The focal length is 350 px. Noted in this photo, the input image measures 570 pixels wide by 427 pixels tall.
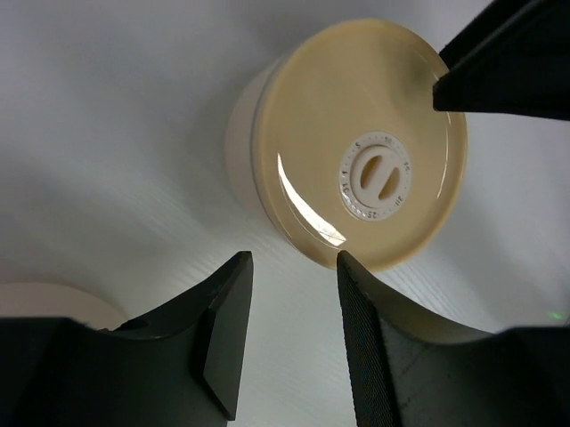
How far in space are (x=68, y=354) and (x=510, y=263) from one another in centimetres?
36.8

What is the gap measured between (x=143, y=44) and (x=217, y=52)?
38 mm

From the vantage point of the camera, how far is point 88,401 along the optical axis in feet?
0.14

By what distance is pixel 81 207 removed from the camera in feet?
0.57

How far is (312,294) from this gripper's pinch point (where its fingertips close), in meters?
0.10

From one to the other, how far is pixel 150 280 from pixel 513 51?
19.9cm

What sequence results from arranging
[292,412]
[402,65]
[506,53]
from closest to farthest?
[506,53] < [402,65] < [292,412]

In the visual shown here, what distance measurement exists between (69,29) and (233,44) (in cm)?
7.9

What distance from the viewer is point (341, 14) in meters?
0.21

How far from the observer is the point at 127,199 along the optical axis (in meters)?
0.18

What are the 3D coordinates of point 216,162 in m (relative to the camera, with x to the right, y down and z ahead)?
(-0.041, -0.030, 0.199)

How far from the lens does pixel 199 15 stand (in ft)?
0.60

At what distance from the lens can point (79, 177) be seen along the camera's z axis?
172 millimetres

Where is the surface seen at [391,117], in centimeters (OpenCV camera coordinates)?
(4.6, -4.4, 15.8)

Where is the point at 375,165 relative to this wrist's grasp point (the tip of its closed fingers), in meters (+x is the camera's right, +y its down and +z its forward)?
(0.038, -0.042, 0.010)

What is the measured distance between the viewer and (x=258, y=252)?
0.22m

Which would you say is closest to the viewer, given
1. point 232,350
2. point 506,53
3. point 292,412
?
point 232,350

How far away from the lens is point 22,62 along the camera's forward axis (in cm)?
15.6

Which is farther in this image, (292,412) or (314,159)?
(292,412)

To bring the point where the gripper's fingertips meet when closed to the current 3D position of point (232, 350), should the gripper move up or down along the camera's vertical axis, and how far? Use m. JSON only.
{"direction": "down", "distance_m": 0.023}

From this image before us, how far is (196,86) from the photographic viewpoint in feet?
0.61

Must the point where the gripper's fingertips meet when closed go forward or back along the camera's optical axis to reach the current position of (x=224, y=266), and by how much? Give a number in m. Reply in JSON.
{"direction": "back", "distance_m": 0.026}

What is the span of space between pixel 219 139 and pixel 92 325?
121mm

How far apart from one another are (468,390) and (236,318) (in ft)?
0.28

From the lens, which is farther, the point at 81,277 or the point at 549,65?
the point at 81,277

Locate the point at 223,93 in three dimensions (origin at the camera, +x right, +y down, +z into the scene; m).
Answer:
(-0.037, -0.067, 0.194)

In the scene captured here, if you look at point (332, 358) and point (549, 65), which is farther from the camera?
point (332, 358)
